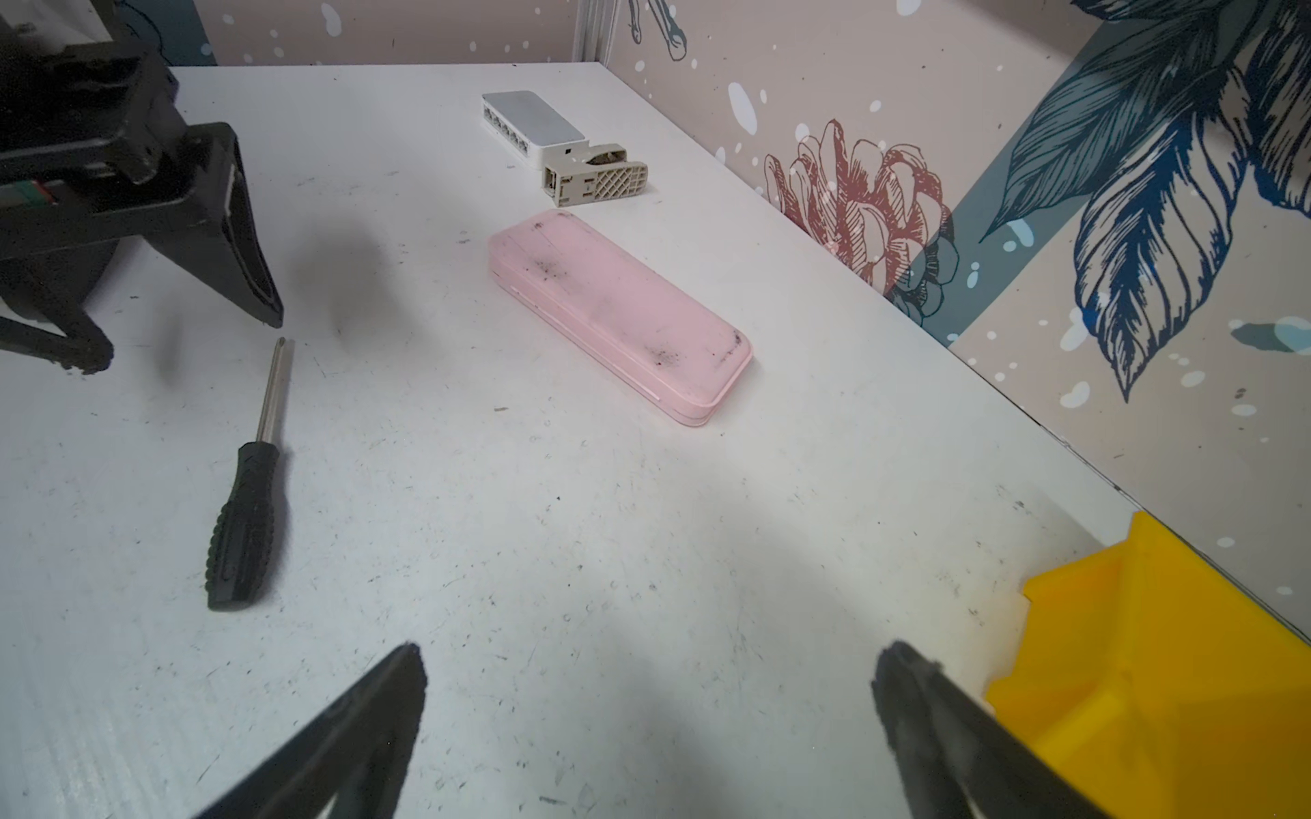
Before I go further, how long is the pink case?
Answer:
around 20.0 centimetres
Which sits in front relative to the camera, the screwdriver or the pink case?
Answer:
the screwdriver
